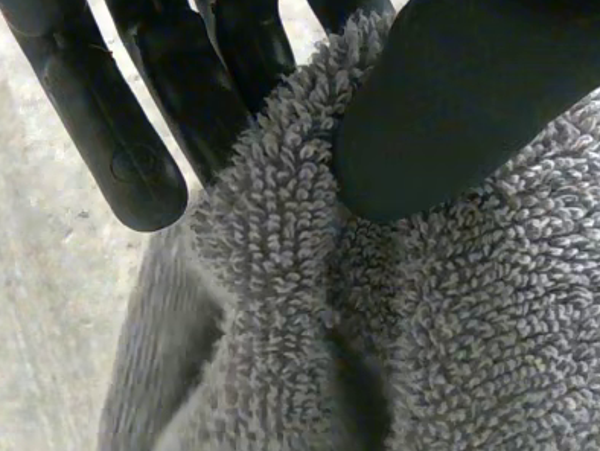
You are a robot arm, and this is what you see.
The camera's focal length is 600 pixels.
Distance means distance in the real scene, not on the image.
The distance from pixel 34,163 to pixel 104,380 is 23.0 cm.
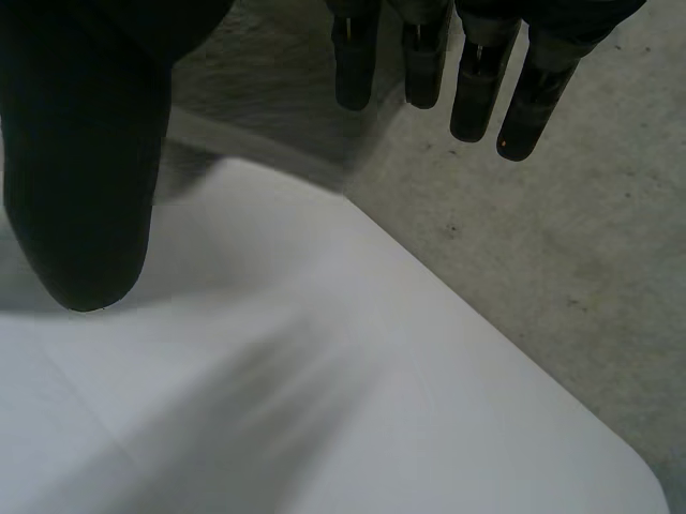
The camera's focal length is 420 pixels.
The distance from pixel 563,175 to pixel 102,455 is 60.5 cm.
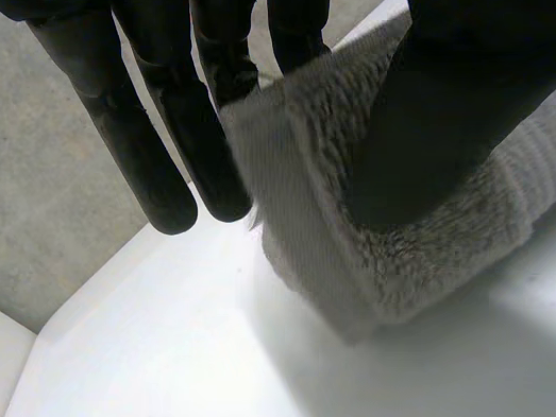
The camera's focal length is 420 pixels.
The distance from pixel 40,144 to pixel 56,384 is 34.5 cm.
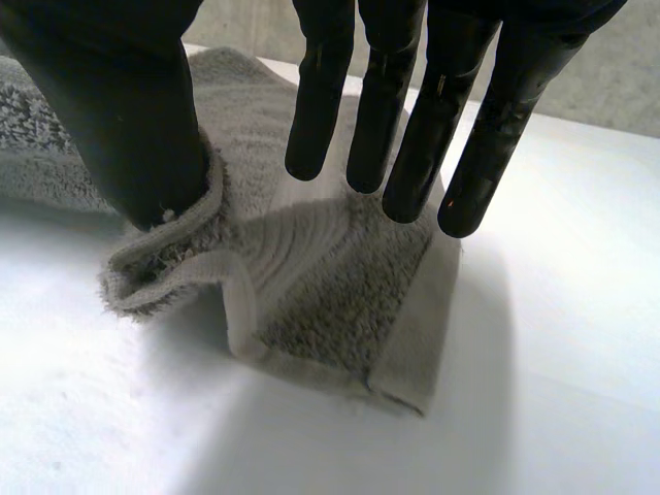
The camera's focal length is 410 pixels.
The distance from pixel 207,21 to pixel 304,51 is 17.2 cm.
